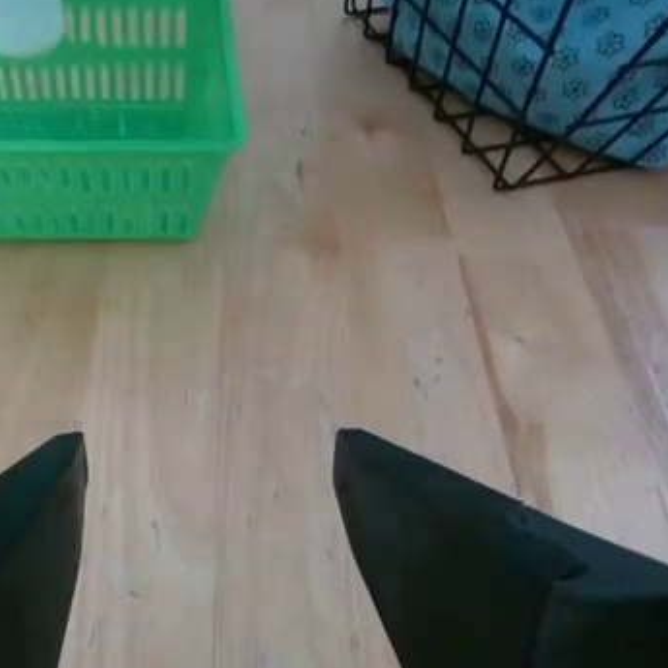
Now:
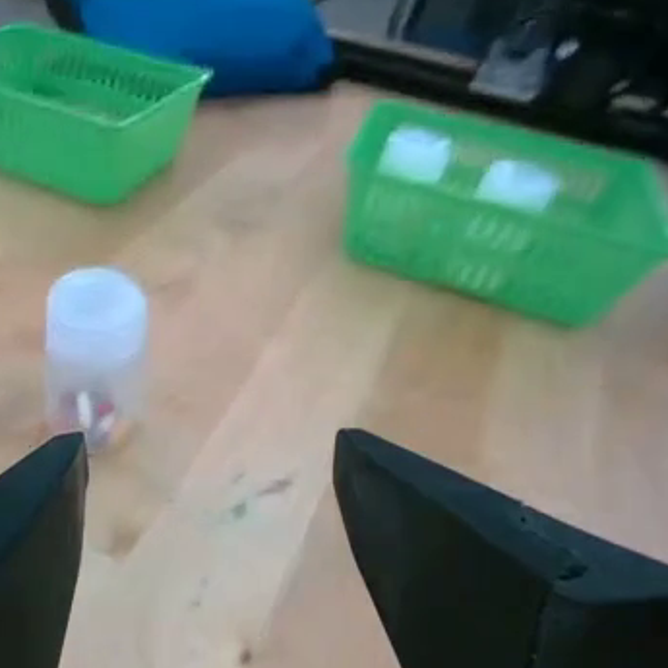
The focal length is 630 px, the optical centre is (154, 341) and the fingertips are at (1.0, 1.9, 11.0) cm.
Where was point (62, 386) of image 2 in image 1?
out of view
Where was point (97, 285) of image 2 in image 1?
out of view
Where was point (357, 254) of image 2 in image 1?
out of view
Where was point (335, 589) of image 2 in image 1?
out of view
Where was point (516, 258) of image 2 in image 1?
[92, 195]
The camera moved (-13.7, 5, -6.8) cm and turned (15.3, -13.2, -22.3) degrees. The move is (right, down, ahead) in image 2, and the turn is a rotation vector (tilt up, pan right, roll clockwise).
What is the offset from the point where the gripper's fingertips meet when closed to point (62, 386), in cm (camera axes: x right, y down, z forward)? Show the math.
Match in image 1: out of view, so can't triangulate
Estimated depth ≈ 21.0 cm
Right of the camera = (x − centre x) × depth ÷ focal length = (62 − 154) × 21.0 ÷ 630 = -3.1 cm
Down from the camera = (y − centre y) × depth ÷ focal length = (386 − 341) × 21.0 ÷ 630 = 1.5 cm
Offset = (right, down, depth) − fingertips = (-3.1, 1.5, 21.0) − (1.0, 1.9, 11.0) = (-4.1, -0.4, 10.0) cm
If I closed now, would that point be between the fingertips? no
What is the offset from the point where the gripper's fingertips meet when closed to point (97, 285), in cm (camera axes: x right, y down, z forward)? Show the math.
Match in image 1: out of view, so can't triangulate
Estimated depth ≈ 21.0 cm
Right of the camera = (x − centre x) × depth ÷ focal length = (97 − 154) × 21.0 ÷ 630 = -1.9 cm
Down from the camera = (y − centre y) × depth ÷ focal length = (285 − 341) × 21.0 ÷ 630 = -1.9 cm
Offset = (right, down, depth) − fingertips = (-1.9, -1.9, 21.0) − (1.0, 1.9, 11.0) = (-2.9, -3.8, 10.0) cm
If I closed now, would that point be between the fingertips? no
